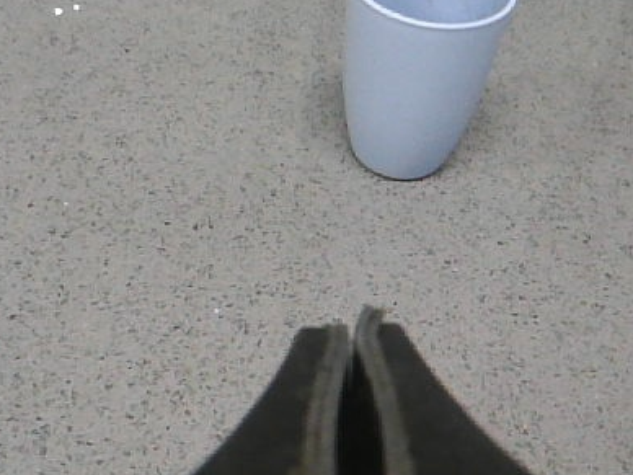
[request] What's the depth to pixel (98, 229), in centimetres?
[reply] ~38.5 cm.
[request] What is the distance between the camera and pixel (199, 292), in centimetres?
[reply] ~36.4 cm.
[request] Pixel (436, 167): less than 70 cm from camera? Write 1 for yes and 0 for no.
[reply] 1
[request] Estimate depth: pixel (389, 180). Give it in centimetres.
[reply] ~42.4 cm.
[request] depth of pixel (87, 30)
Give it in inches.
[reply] ~19.3 in.
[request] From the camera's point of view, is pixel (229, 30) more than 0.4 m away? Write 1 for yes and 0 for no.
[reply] 1
